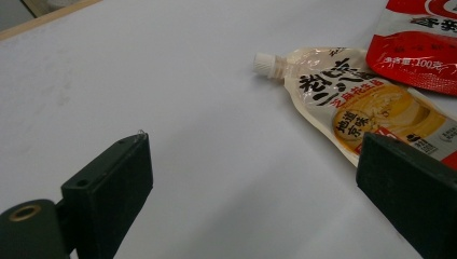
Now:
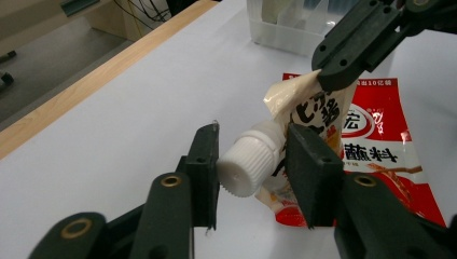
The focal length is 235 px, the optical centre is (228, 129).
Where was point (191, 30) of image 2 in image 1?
out of view
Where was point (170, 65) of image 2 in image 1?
out of view
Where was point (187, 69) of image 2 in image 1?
out of view
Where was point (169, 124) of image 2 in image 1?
out of view
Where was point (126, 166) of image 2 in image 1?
[210, 15]
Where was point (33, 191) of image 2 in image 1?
[128, 20]
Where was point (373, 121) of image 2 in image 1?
out of view
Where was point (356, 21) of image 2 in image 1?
moved
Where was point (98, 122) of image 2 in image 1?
out of view
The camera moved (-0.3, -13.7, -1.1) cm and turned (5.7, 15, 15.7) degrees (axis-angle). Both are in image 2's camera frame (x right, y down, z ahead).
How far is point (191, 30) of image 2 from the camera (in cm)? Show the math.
Match in image 1: out of view, so can't triangulate
Depth ≈ 49.1 cm
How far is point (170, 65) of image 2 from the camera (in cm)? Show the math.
Match in image 1: out of view, so can't triangulate
Depth ≈ 41.7 cm
